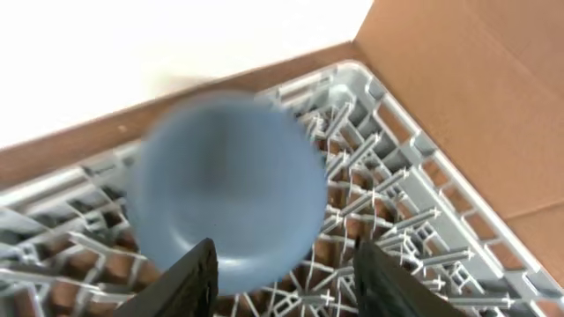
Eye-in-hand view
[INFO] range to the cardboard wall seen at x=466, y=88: 41cm
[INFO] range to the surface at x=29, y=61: 28cm
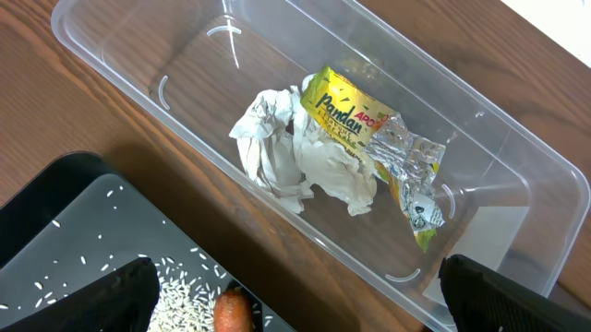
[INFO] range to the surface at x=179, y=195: 25cm
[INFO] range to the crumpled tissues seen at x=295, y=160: 24cm
